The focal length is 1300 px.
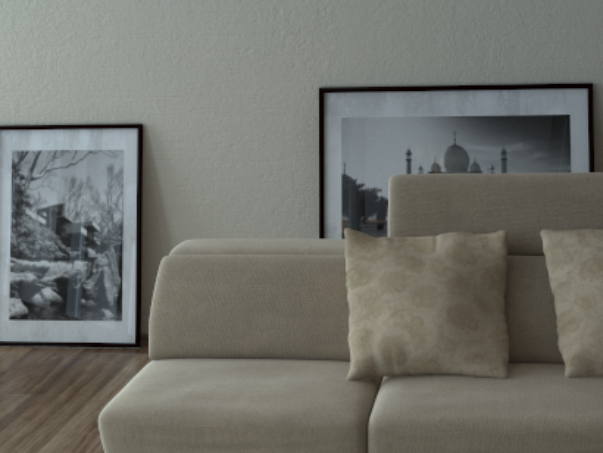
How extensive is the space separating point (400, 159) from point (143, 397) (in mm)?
2156

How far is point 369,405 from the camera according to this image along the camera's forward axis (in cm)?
382

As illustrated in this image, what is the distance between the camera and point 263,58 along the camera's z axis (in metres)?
5.75

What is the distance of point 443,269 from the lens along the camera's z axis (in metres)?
4.04

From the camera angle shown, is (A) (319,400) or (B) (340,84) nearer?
(A) (319,400)

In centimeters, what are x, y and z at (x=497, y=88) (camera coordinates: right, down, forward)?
(85, -59, 559)

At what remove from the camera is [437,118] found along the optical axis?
18.5ft

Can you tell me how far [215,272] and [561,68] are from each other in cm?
204

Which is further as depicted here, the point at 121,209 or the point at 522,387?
the point at 121,209

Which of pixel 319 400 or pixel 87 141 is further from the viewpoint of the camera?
pixel 87 141

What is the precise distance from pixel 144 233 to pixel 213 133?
1.86 feet

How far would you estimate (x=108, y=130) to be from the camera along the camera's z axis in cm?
590

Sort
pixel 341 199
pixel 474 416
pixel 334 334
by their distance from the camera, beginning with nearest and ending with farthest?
pixel 474 416 < pixel 334 334 < pixel 341 199

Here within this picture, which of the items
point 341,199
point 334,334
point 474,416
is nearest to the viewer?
point 474,416

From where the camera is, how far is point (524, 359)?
4.08 metres

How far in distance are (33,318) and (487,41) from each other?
7.81ft

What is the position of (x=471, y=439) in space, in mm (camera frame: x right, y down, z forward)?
(463, 576, 3609)

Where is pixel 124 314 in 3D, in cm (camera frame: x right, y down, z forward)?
(-79, 39, 590)

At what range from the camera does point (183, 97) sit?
5842 millimetres

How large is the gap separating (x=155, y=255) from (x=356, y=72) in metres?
1.25

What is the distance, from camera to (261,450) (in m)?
3.71

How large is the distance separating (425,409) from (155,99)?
2628mm

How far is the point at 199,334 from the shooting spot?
4.25 meters
